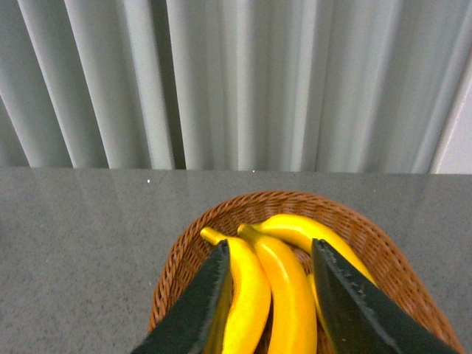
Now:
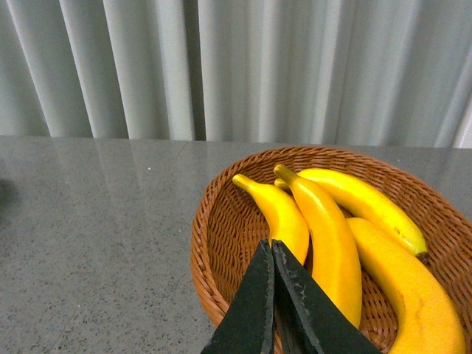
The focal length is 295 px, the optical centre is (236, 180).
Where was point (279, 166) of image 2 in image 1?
[243, 226]
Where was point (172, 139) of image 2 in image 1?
[152, 168]
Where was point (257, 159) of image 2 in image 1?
[227, 207]
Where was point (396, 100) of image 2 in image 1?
[373, 129]
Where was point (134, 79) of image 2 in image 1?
[111, 111]
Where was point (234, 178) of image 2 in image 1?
[202, 232]
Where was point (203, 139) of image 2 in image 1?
[183, 168]
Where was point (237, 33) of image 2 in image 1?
[211, 65]
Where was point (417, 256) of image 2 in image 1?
hidden
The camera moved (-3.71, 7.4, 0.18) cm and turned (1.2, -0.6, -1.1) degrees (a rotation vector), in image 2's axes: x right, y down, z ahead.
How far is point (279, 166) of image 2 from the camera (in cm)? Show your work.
In image 1: (243, 226)
Lens distortion: small
With the camera's turn undone = (243, 226) rotated by (-1.2, 0.6, 1.1) degrees = (245, 233)
Disparity in y = 233 - 166 = 67 px
Pixels from centre = 233 - 180 = 53 px
Depth = (focal length * move down - pixels from centre * move ahead) / disparity = (295 * 7.4 - 53 * 0.18) / 67 = (2183 - 9.54) / 67 = 2173.46 / 67 = 32.4 cm
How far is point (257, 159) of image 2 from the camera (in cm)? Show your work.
In image 1: (227, 207)
Lens distortion: small
With the camera's turn undone = (227, 207) rotated by (-1.2, 0.6, 1.1) degrees = (229, 213)
Disparity in y = 213 - 159 = 54 px
Pixels from centre = 213 - 180 = 33 px
Depth = (focal length * move down - pixels from centre * move ahead) / disparity = (295 * 7.4 - 33 * 0.18) / 54 = (2183 - 5.94) / 54 = 2177.06 / 54 = 40.3 cm
